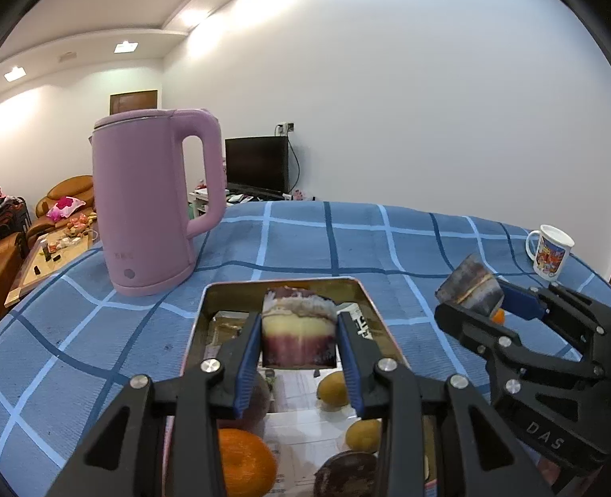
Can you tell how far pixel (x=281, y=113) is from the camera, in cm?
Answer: about 176.5 cm
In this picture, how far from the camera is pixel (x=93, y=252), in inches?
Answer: about 11.9 in
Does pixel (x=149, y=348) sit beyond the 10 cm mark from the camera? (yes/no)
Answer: yes
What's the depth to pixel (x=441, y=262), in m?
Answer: about 0.377 m
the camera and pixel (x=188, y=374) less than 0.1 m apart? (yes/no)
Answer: yes
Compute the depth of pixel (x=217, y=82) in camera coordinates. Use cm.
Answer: about 212.4 cm
